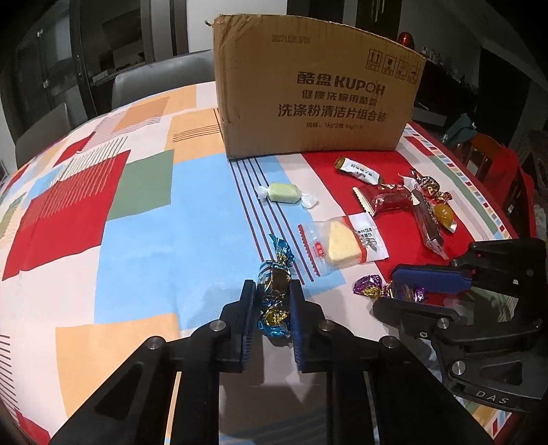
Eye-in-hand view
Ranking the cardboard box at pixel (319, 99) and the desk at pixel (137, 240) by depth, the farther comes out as the cardboard box.
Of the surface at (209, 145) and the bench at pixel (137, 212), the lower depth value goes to the bench at pixel (137, 212).
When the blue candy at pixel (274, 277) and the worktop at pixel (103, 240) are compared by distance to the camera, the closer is the blue candy.
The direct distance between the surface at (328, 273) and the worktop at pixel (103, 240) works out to 19.1 centimeters.
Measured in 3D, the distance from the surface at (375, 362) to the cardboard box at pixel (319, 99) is 20.8 centimeters.
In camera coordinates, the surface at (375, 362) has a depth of 6.0 centimeters.
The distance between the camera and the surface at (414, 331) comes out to 8.4 centimeters.
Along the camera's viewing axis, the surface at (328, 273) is 13.7 centimeters out.
